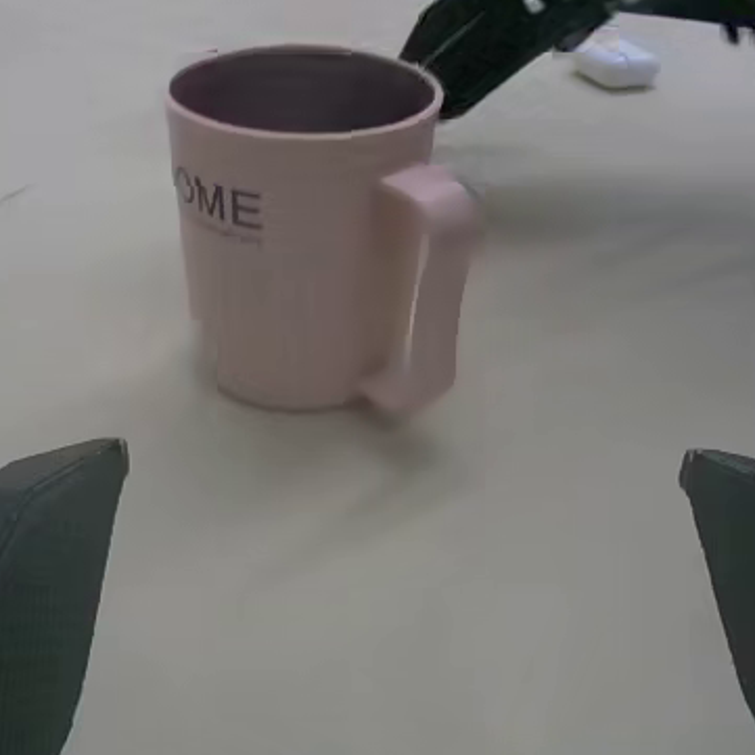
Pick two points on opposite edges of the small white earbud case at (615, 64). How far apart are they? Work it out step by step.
Actual size: about 3.1 cm
Endpoints: (604, 87), (626, 42)
Apparent size = sqrt((626 - 604)^2 + (87 - 42)^2) = 50 px
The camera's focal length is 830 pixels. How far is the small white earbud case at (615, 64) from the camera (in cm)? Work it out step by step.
Distance from the camera = focal length * actual size / apparent size = 830 * 3.1 / 50 = 51.5 cm
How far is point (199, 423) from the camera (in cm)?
26.5
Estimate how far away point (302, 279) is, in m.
0.228
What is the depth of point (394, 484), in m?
0.246
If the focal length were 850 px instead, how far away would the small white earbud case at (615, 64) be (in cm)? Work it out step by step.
Distance from the camera = focal length * actual size / apparent size = 850 * 3.1 / 50 = 52.7 cm
